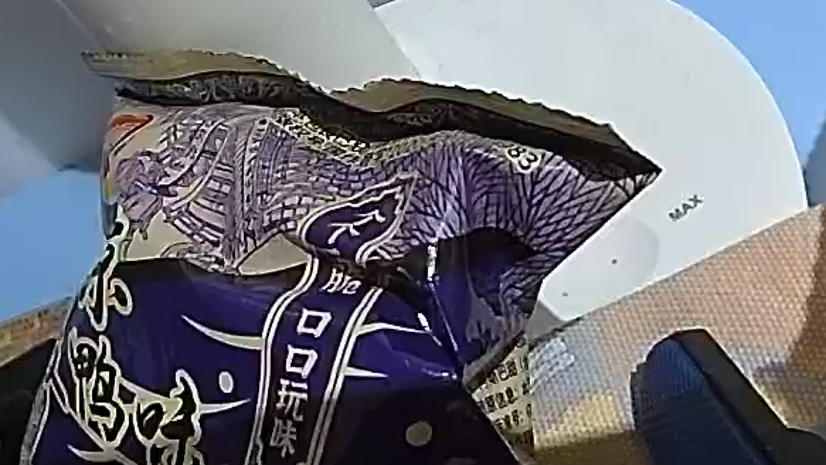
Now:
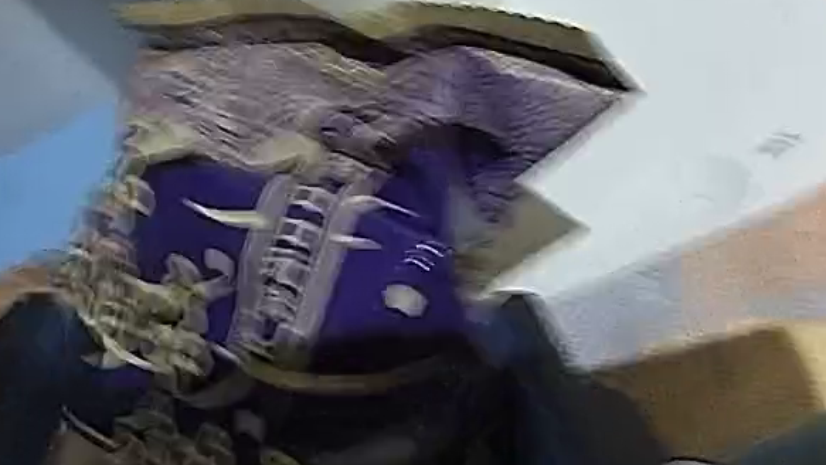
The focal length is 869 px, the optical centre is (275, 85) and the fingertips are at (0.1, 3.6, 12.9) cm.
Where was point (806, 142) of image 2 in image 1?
[714, 206]
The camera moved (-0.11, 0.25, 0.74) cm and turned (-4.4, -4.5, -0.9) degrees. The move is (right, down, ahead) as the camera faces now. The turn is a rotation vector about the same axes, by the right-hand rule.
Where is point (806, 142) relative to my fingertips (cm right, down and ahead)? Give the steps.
In image 1: (714, 206)
Lens distortion: too large to triangulate
Depth by eye ≈ 11.8 cm
Right of the camera ≈ 8.4 cm
Down from the camera ≈ 0.9 cm
From the fingertips = (right, down, depth) - fingertips = (8.4, 0.9, 11.8) - (0.1, 3.6, 12.9) = (8.3, -2.7, -1.1) cm
Is that point where the fingertips would close? no
